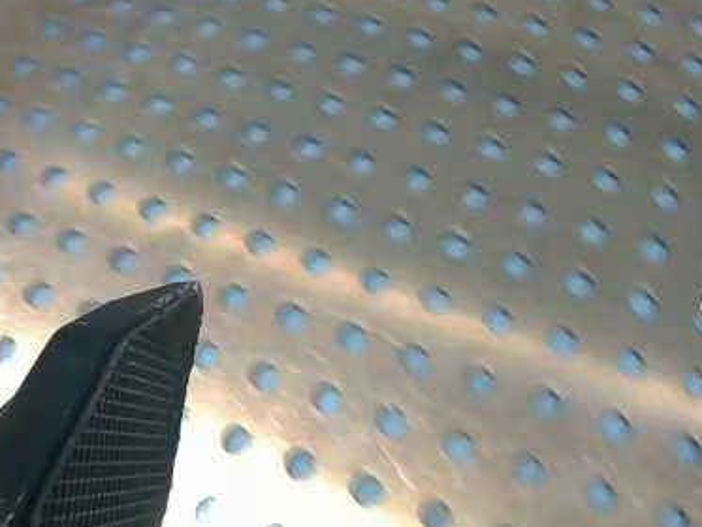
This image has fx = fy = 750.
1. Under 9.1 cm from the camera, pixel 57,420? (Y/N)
Y
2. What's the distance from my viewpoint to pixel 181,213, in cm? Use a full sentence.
The camera sees pixel 181,213 at a depth of 22.8 cm.
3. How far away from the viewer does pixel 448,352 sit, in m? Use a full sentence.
Measured from the camera, pixel 448,352 is 0.205 m away.
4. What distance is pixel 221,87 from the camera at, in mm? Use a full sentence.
Pixel 221,87 appears at a camera distance of 249 mm.
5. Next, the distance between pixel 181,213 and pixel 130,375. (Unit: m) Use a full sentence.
The estimated distance from pixel 130,375 to pixel 181,213 is 0.155 m.
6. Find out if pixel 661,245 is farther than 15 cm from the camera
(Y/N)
Y
